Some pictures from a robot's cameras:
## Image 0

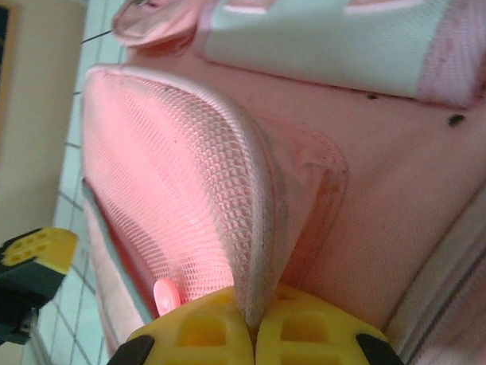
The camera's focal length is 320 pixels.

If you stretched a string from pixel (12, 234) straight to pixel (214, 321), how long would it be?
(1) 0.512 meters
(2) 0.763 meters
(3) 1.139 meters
(2)
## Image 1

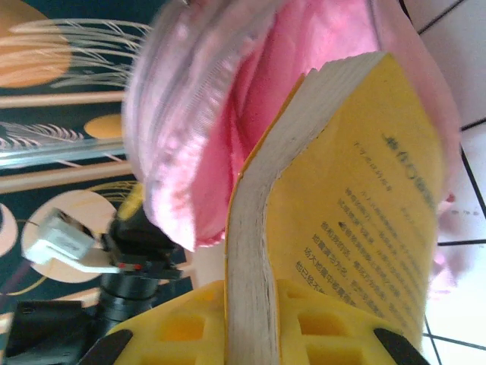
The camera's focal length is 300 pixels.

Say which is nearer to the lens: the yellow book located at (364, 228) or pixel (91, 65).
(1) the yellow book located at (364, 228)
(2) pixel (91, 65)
(1)
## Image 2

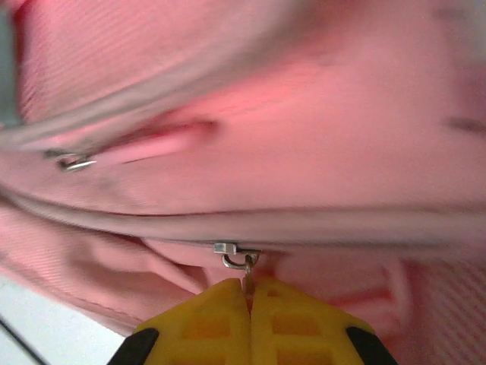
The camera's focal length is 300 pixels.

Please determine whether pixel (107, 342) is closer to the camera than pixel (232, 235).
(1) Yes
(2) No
(2)
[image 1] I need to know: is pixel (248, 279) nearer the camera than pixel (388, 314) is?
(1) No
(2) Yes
(2)
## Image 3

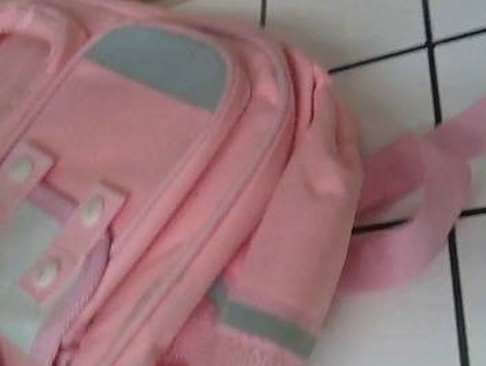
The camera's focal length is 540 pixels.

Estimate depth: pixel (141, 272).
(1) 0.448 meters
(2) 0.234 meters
(2)
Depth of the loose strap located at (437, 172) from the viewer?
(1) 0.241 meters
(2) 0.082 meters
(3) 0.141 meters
(1)
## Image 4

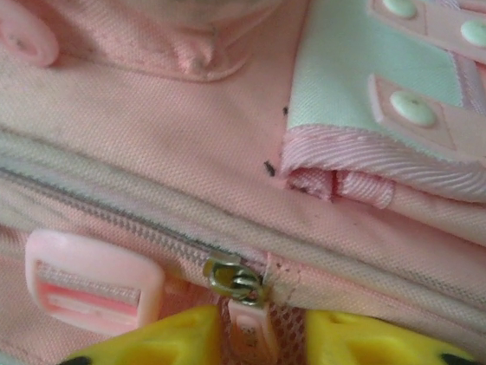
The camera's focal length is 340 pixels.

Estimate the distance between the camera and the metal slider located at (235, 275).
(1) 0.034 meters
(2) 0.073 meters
(2)
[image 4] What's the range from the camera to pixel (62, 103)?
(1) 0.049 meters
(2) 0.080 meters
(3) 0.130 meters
(2)
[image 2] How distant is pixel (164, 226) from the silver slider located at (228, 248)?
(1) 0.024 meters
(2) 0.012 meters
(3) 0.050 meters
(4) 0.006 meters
(1)
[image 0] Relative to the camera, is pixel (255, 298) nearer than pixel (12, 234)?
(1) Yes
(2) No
(1)
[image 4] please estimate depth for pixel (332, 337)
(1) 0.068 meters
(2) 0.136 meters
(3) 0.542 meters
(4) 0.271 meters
(1)
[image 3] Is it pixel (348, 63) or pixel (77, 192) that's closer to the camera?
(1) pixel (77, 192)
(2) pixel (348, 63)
(1)
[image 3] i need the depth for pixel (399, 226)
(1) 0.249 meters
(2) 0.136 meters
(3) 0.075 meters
(1)
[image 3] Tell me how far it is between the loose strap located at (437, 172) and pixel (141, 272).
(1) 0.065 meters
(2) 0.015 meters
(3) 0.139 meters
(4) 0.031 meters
(3)
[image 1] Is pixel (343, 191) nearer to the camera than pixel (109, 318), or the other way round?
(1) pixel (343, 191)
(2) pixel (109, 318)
(1)
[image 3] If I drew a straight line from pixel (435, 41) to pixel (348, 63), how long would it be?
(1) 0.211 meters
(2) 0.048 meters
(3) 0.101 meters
(2)
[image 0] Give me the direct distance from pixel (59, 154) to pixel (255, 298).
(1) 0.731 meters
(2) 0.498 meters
(1)
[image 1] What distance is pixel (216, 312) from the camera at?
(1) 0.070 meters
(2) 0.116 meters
(1)
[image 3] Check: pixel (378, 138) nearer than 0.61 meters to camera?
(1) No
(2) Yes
(2)
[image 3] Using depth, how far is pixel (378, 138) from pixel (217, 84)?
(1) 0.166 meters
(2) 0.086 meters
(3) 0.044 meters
(2)
